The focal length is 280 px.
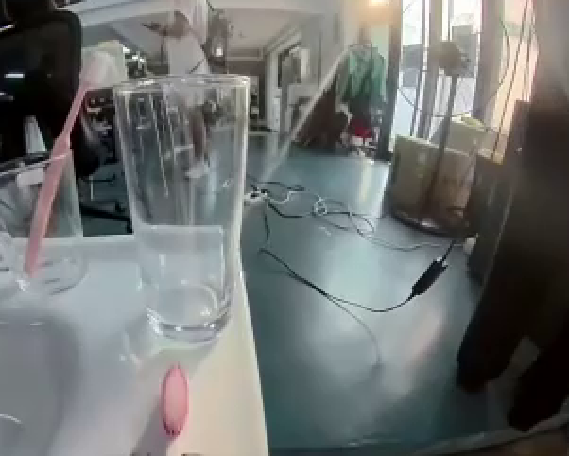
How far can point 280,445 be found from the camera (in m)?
0.556

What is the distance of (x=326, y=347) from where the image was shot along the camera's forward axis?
891mm

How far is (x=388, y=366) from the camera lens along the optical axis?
87.3 cm

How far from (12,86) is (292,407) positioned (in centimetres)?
149.3

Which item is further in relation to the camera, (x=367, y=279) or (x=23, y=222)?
(x=367, y=279)

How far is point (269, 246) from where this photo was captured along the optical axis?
56.75 inches

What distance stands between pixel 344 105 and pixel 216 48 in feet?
8.954

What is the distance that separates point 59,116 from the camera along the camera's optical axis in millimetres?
932

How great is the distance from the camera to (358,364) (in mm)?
854

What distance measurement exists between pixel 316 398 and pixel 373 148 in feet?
13.887

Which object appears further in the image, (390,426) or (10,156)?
(10,156)

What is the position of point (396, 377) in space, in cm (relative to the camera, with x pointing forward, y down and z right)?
(83.6, 42.4, 37.0)

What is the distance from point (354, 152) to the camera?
14.752 feet

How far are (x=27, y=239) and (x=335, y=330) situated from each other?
96.6cm

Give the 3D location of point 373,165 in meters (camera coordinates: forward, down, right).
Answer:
(3.950, -0.801, 1.137)

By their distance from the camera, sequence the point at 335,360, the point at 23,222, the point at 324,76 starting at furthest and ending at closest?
the point at 324,76 > the point at 335,360 > the point at 23,222

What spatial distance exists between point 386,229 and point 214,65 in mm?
1643

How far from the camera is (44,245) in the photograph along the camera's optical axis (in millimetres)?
164

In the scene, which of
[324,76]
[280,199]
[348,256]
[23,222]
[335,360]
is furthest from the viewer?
[324,76]

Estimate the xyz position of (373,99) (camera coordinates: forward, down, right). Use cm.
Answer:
(403.3, -169.6, 122.6)

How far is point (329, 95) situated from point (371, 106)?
0.834m

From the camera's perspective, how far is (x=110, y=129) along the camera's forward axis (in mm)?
1251
